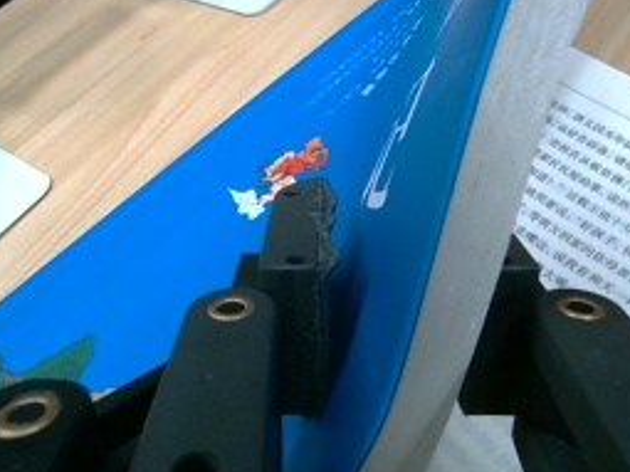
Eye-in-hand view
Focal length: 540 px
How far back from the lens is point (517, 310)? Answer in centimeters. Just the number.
8.0
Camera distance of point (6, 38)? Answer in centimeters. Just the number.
39.3
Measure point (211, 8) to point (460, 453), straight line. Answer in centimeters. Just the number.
29.5
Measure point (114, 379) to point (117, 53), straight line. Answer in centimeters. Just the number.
22.6
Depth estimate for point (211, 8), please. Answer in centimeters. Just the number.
33.4
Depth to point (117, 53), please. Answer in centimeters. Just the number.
33.2
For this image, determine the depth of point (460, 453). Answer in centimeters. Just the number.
14.3
